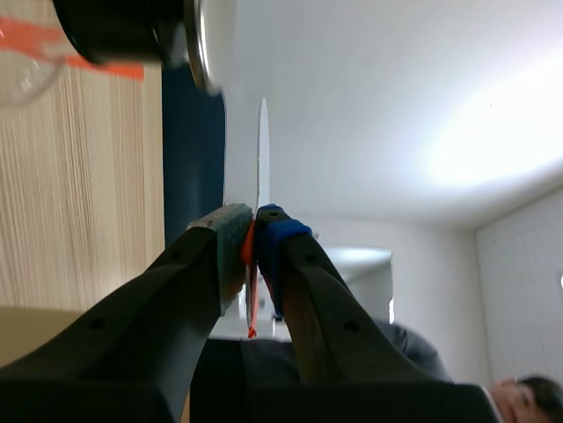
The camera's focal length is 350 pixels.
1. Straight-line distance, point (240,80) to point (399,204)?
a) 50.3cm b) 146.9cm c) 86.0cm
b) 146.9cm
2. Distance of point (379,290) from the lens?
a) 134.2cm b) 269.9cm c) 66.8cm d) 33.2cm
b) 269.9cm
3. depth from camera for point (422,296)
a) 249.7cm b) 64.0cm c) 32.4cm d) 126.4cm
a) 249.7cm
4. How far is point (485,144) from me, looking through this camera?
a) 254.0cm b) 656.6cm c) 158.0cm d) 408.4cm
c) 158.0cm
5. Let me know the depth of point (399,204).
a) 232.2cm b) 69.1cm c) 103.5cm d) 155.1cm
a) 232.2cm
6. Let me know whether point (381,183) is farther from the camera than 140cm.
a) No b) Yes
b) Yes
